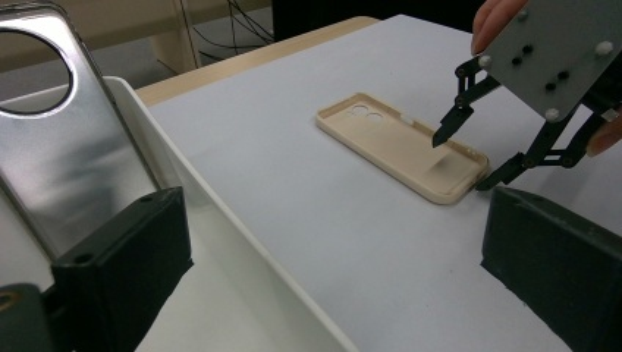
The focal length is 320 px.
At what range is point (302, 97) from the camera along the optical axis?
0.39 metres

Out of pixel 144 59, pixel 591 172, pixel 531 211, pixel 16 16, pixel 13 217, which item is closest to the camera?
pixel 531 211

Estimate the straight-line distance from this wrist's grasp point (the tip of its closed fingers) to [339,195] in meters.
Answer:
0.16

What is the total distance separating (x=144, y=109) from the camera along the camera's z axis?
7.68 inches

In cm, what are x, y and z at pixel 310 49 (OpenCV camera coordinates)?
(-0.1, -20.3, 50.8)

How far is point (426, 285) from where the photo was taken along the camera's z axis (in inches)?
8.45

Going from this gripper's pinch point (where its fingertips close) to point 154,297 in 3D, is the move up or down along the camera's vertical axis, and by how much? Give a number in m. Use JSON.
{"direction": "down", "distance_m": 0.021}

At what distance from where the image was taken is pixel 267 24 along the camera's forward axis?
1.92 m

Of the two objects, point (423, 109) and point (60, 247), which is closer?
point (60, 247)

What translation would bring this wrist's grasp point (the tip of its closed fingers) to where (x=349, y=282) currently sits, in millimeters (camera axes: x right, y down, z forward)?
(17, 65, 102)

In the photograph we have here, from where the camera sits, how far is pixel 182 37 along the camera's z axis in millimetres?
1578

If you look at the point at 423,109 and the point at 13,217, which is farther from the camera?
the point at 423,109

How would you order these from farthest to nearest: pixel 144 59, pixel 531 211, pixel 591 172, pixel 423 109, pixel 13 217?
pixel 144 59 → pixel 423 109 → pixel 591 172 → pixel 13 217 → pixel 531 211

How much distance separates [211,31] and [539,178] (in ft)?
7.57

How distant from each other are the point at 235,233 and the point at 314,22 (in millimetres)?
1509

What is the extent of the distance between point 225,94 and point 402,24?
15.00 inches

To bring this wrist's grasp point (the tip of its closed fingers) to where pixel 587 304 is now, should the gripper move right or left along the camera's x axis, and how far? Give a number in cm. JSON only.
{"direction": "right", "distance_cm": 4.7}

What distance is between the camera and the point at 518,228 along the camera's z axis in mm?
80

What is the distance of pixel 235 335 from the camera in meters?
0.19

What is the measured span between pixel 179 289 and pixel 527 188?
0.30m

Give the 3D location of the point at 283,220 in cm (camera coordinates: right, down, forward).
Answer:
(-2.1, 3.5, 25.4)

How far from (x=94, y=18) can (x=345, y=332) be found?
1.62 metres

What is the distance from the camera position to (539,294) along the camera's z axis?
7.5 cm

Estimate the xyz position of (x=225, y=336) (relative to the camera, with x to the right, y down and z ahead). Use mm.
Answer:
(-51, 95, 188)

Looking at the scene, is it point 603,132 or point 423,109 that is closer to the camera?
point 603,132

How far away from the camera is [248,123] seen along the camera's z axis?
352 millimetres

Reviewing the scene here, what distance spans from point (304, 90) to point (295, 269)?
25.6cm
